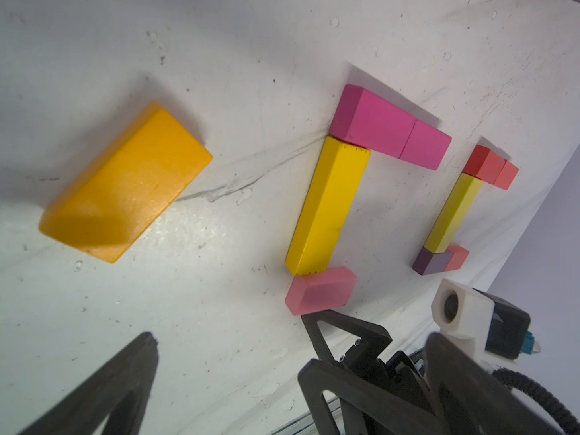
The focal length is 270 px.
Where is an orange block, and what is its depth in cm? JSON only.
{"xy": [126, 183], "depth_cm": 10.2}
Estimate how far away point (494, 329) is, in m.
0.18
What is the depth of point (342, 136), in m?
0.15
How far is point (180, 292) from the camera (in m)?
0.15
